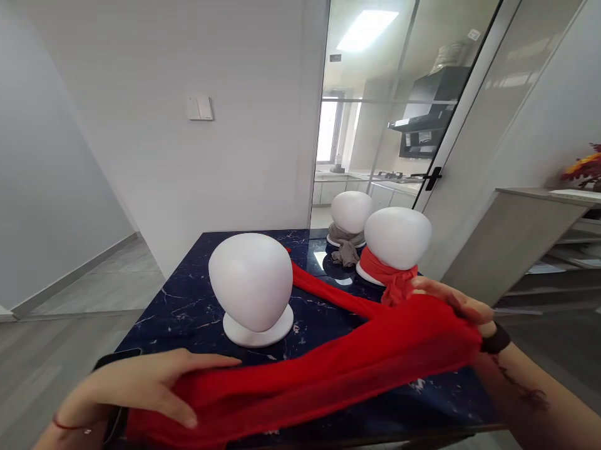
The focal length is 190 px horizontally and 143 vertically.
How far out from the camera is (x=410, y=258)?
0.52 meters

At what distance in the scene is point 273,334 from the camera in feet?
1.32

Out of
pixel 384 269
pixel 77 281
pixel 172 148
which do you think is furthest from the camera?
pixel 77 281

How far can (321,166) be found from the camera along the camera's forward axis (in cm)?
334.2

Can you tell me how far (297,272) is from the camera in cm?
61.3

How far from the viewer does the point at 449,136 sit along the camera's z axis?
1.10m

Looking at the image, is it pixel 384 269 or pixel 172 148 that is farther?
pixel 172 148

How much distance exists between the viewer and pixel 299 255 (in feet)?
2.39

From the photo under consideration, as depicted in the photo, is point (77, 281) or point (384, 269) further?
point (77, 281)

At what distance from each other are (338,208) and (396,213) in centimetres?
24.9

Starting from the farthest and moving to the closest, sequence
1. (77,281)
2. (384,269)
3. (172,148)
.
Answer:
(77,281)
(172,148)
(384,269)

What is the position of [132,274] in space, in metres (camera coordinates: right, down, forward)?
(-1.536, 0.609, 1.630)

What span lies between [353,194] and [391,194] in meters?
1.83

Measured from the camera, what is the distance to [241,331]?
400 mm

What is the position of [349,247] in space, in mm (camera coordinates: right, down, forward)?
(179, 113, 735)

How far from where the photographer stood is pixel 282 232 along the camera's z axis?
0.93 meters

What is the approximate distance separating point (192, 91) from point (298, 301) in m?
0.92

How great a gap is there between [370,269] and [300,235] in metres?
0.39

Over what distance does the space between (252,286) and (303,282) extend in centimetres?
28.7

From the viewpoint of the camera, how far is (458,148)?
44.24 inches

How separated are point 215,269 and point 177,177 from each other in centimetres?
61.2

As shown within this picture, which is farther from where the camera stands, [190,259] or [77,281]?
[77,281]

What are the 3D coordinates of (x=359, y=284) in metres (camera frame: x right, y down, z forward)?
(0.174, 0.238, 0.603)
